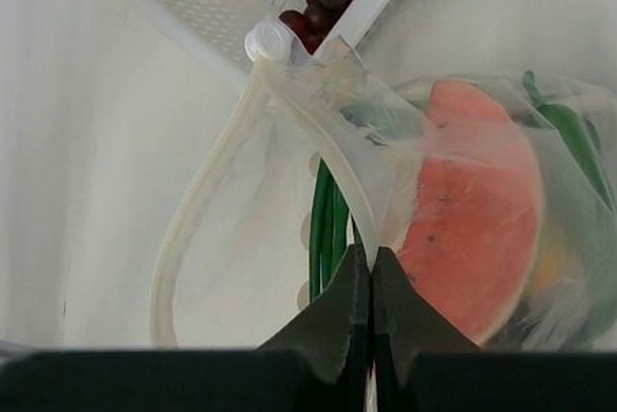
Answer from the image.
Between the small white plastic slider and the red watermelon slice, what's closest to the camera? the small white plastic slider
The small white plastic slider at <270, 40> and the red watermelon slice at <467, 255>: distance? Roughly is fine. 12 centimetres
